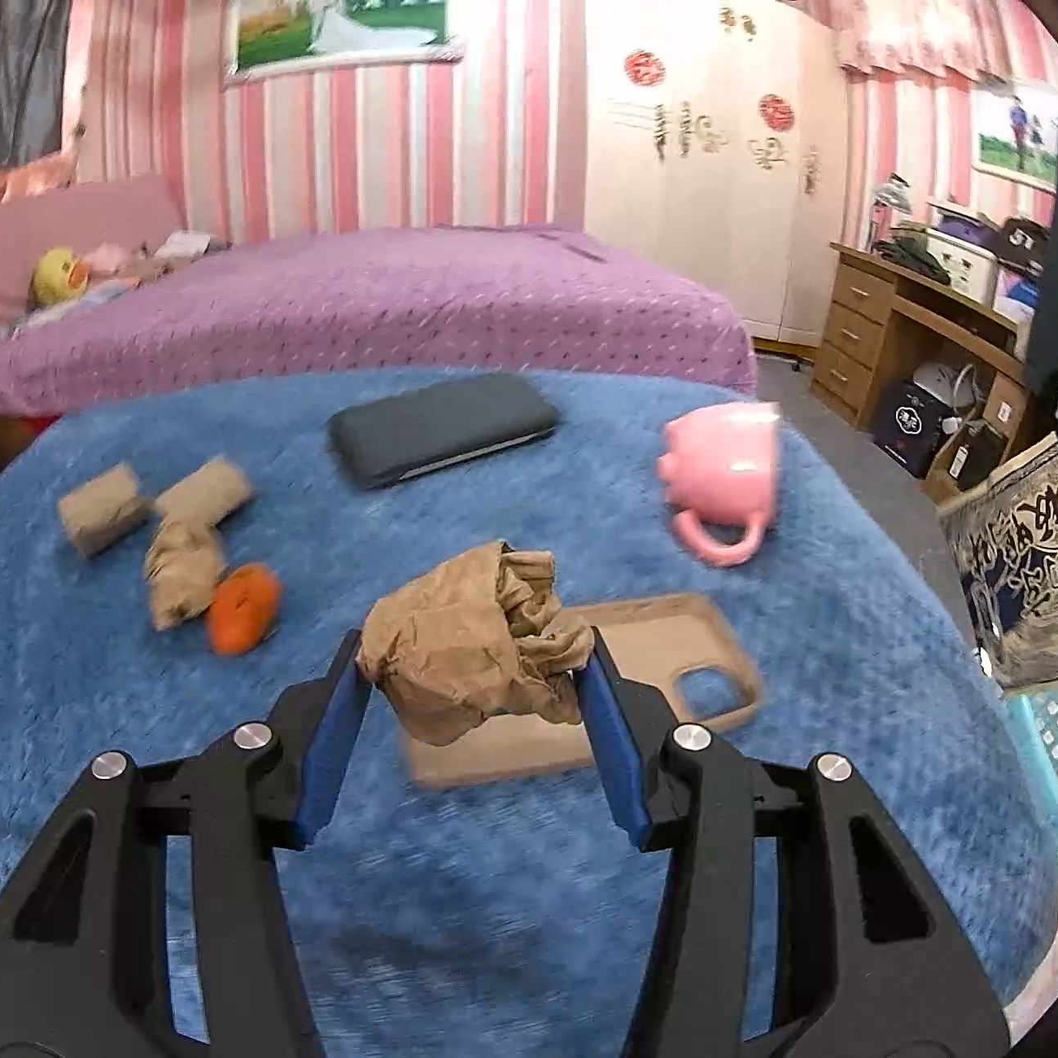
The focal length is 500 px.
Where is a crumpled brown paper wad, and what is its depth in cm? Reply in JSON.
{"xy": [471, 652], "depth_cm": 9.7}
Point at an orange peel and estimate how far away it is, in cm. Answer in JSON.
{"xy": [243, 607], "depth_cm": 20.5}
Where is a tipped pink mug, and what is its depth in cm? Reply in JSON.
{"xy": [723, 481], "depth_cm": 25.4}
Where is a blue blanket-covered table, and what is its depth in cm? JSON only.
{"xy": [64, 733], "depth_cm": 15.6}
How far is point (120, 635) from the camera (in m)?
0.206
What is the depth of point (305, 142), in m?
2.057
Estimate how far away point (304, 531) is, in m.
0.276
